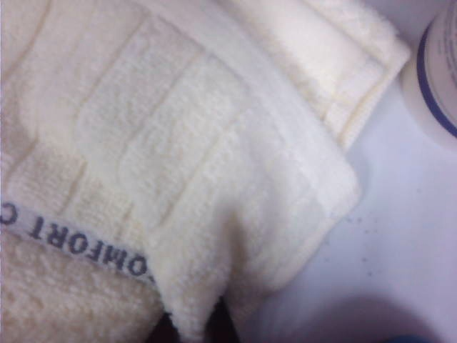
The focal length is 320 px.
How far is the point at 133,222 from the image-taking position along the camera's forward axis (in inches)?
3.82

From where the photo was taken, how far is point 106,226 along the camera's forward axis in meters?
0.097

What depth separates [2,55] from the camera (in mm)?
104

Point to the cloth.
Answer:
(178, 156)

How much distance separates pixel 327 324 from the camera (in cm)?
11.6

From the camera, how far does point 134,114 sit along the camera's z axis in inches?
3.93

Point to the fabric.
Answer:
[192, 286]

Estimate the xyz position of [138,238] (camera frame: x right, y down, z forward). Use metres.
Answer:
(-0.028, 0.020, 0.096)

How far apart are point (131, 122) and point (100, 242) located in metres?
0.037

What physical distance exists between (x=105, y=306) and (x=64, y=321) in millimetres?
11

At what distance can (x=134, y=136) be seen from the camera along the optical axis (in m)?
0.098

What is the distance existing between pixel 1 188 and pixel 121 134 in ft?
0.122

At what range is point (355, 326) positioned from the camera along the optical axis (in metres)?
0.116

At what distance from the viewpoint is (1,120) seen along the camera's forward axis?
0.100 metres

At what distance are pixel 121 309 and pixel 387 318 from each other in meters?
0.092

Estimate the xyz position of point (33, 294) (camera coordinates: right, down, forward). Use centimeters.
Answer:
(-5.3, 3.3, 8.7)
